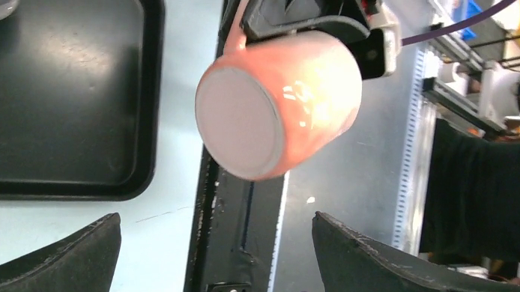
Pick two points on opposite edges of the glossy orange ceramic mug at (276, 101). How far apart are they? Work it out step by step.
True size ≈ 10.9 cm
Edge pixels: (238, 176), (313, 31)
Apparent size = √((313 − 238)² + (176 − 31)²) = 163 px
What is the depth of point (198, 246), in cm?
41.8
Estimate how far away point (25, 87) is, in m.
0.30
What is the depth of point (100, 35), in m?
0.33
